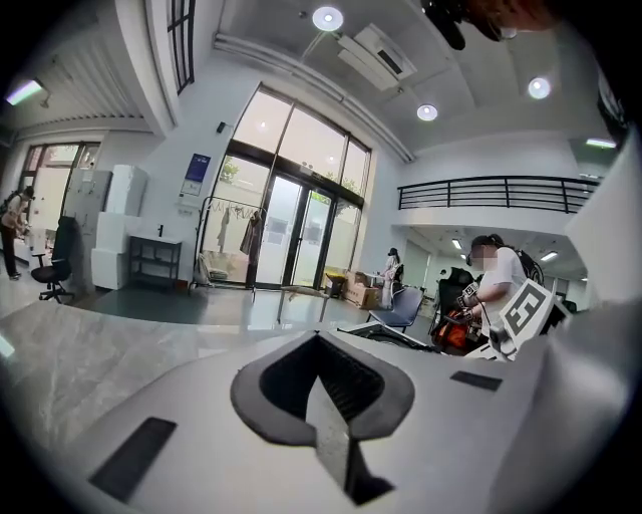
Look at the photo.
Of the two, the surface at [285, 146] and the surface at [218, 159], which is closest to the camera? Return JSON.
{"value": "surface at [218, 159]"}

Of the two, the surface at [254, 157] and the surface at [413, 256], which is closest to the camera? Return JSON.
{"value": "surface at [254, 157]"}

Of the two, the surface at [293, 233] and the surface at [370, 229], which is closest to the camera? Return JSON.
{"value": "surface at [293, 233]"}

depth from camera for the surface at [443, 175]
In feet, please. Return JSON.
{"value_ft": 9.9}

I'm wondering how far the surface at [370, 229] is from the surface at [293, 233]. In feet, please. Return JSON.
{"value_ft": 6.6}

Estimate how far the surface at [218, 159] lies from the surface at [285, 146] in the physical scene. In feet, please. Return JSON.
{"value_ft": 4.5}

